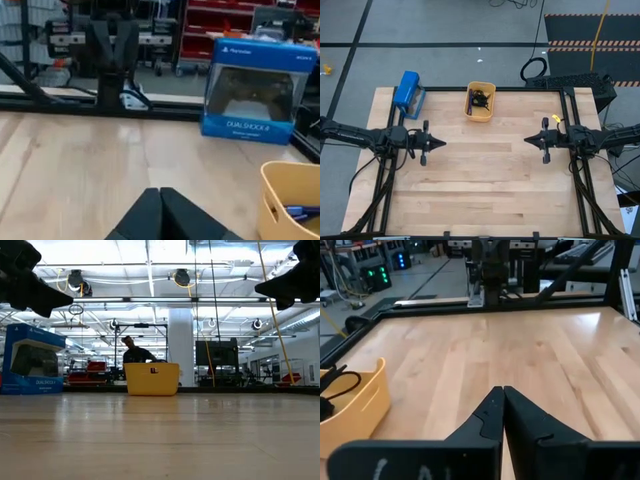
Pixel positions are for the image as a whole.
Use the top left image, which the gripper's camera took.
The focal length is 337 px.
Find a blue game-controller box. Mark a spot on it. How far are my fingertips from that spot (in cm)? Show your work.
Where the fingertips would meet: at (157, 201), depth ≈ 10.9 cm
Blue game-controller box: at (255, 87), depth ≈ 61.8 cm
Forward = object depth - fingertip depth = 61.8 - 10.9 = 50.9 cm
Right of the fingertips ≈ 23.0 cm
Down from the fingertips ≈ -12.4 cm
Straight-line distance = √(forward² + right² + down²) = √(50.9² + 23.0² + (-12.4)²) = 57.2 cm
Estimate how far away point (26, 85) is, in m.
0.682
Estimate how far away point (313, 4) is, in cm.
385.5
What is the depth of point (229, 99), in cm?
63.8
